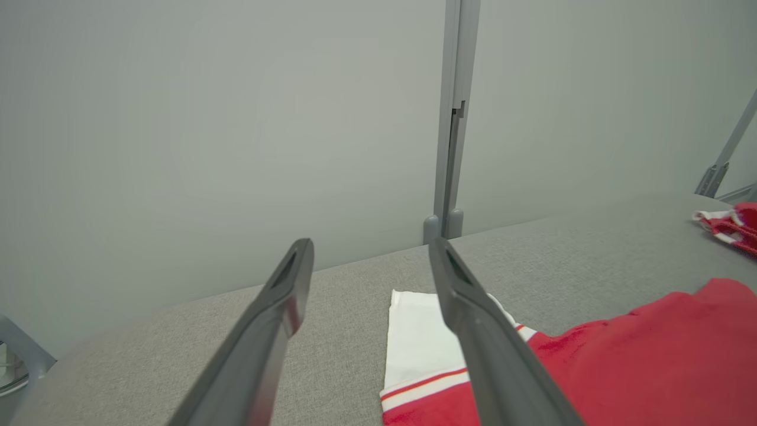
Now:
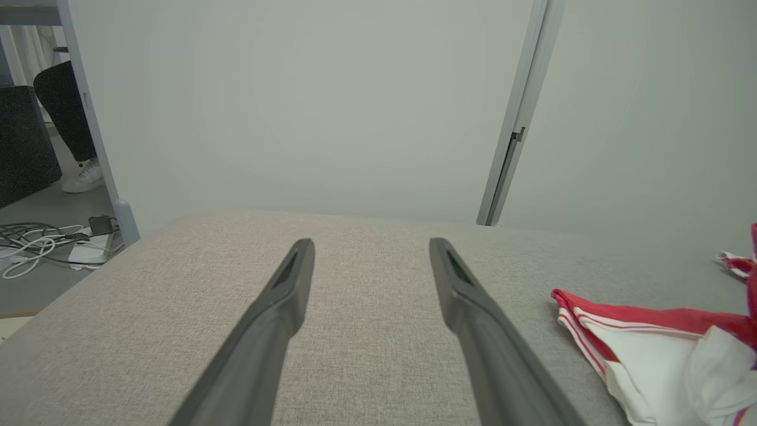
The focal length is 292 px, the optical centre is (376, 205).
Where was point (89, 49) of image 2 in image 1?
out of view
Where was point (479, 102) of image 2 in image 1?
[408, 83]
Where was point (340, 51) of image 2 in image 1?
[207, 57]
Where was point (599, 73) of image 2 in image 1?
[535, 21]
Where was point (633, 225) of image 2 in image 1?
[582, 172]
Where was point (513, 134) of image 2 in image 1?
[453, 110]
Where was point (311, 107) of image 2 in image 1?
[193, 141]
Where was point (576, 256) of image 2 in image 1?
[567, 275]
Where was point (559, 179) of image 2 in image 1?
[508, 147]
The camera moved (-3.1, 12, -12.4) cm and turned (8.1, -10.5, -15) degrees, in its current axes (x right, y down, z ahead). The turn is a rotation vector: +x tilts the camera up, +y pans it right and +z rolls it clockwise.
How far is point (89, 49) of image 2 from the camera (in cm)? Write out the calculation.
In image 1: out of view, so can't triangulate
Depth by eye ≈ 52.1 cm
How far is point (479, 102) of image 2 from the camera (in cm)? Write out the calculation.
In image 1: (408, 83)
Lens distortion: small
Corrected for the turn = (408, 83) rotated by (-8.1, 10.5, 15) degrees = (486, 144)
Disparity in y = 144 - 102 = 42 px
Pixels from centre = 144 - 205 = -61 px
Depth = (focal length · move down - pixels from centre · move ahead) / disparity = (292 · 12 - (-61) · (-12.4)) / 42 = (3504 - 756.4) / 42 = 2747.6 / 42 = 65.4 cm
